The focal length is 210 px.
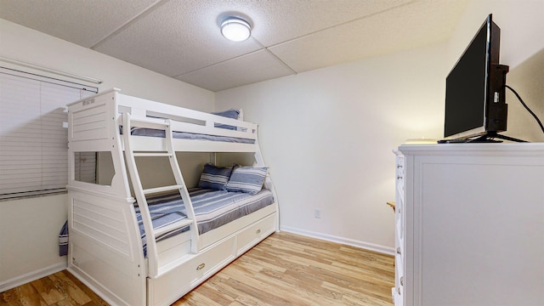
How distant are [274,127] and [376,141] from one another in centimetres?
135

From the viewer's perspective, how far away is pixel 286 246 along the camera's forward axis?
2.48 m

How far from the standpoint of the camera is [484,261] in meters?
0.69

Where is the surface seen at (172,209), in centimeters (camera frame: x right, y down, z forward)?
(-93, 52, 192)

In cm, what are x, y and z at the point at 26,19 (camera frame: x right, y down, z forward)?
(-200, -109, 169)

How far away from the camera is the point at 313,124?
9.02 feet

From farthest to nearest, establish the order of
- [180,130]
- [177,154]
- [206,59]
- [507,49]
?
[177,154] → [206,59] → [180,130] → [507,49]

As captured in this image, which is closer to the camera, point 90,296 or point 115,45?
point 90,296

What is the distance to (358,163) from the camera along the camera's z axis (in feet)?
8.09

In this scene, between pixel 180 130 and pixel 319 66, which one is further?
pixel 319 66

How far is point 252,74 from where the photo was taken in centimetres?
287

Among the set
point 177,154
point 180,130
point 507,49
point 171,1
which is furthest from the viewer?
point 177,154

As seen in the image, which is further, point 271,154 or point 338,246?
point 271,154

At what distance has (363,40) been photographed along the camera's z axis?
2.02 m

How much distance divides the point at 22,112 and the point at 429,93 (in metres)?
3.79

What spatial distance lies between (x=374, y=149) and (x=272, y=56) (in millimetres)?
1580

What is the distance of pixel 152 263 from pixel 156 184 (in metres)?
1.54

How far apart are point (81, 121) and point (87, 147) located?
0.25m

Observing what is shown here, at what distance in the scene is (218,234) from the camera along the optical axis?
1944mm

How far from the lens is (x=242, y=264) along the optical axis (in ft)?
6.84

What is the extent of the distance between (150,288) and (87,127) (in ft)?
4.52

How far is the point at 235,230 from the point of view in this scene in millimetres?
2180

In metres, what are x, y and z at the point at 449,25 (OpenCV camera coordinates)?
(1.52, -1.09, 1.77)
